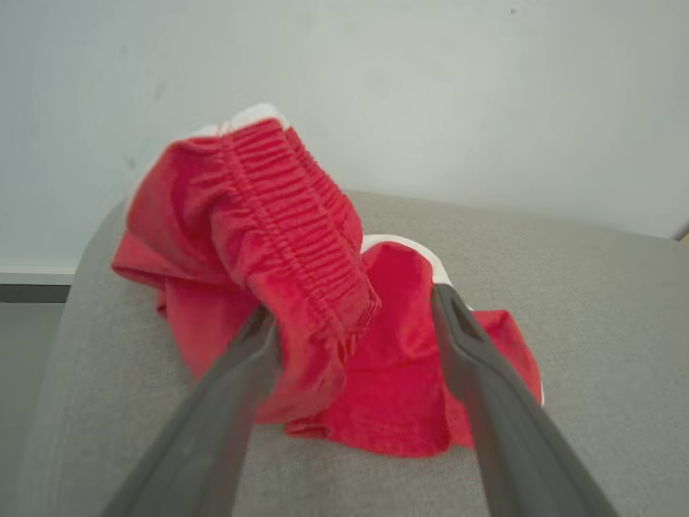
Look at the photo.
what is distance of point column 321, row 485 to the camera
Approximately 13 cm.
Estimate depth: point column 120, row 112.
Approximately 38 cm.
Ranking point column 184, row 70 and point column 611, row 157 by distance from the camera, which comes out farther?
Point column 611, row 157.
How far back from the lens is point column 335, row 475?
Approximately 14 cm.
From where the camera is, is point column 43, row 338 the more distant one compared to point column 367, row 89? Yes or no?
Yes.
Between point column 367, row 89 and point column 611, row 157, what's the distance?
Approximately 44 cm.
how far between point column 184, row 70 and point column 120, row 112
Approximately 8 cm.
